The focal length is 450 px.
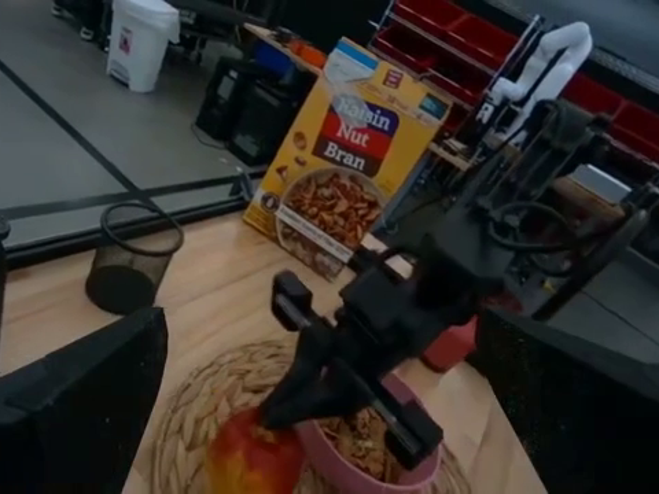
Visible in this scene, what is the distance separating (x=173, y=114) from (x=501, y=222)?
347.5cm

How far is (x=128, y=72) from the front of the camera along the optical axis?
3.306 metres

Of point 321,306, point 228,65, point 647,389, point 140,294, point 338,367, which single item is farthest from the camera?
point 228,65

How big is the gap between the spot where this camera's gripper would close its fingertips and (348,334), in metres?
0.247

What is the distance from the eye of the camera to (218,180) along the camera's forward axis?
9.475 ft

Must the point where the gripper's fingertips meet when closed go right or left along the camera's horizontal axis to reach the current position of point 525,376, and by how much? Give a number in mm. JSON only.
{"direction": "right", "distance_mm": 39}

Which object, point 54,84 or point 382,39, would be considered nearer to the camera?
point 54,84

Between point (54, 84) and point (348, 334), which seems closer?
point (348, 334)

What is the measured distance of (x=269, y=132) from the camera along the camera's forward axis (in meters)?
3.195

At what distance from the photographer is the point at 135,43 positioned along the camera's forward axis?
125.26 inches

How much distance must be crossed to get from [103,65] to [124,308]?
12.352 ft

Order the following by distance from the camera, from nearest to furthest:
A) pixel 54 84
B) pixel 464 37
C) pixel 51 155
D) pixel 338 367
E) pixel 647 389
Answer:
1. pixel 647 389
2. pixel 338 367
3. pixel 51 155
4. pixel 54 84
5. pixel 464 37

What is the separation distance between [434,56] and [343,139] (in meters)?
3.869

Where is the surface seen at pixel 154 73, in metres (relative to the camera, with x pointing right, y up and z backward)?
(-1.380, 1.367, -3.381)

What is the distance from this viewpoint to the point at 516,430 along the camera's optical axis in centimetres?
9.6

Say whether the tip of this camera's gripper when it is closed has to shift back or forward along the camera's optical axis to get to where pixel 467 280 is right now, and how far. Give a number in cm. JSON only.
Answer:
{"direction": "forward", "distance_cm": 21.3}

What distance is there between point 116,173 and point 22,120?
0.599 m

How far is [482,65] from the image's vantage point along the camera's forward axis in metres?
3.944

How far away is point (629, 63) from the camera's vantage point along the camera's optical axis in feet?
14.050

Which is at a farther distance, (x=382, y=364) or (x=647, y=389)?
(x=382, y=364)

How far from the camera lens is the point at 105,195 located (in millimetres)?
2142

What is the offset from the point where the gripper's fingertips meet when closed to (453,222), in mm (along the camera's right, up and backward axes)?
(93, 38, -238)

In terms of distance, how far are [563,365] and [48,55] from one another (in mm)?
3976

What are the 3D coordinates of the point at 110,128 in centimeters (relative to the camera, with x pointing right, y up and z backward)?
(-141.0, 76.5, -273.6)

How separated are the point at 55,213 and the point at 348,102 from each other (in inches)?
67.21

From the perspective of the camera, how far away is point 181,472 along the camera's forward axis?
1.223ft

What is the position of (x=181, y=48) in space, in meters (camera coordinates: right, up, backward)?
(-1.585, 2.126, -4.629)
